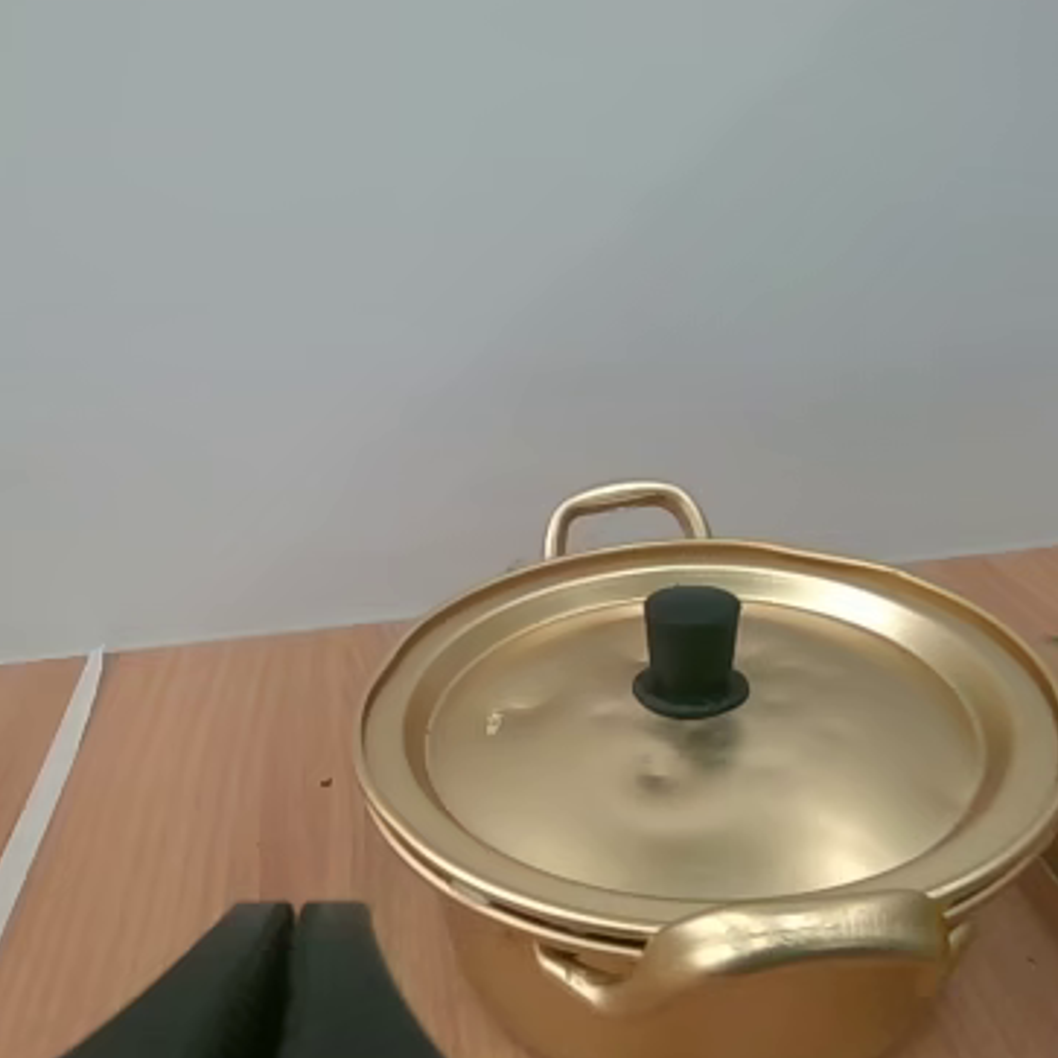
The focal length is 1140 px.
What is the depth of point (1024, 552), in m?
0.485
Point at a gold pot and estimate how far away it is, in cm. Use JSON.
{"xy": [712, 785], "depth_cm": 25.2}
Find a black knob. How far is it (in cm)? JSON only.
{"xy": [686, 683], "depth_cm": 27.0}
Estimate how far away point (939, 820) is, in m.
0.241
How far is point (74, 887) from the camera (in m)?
0.365
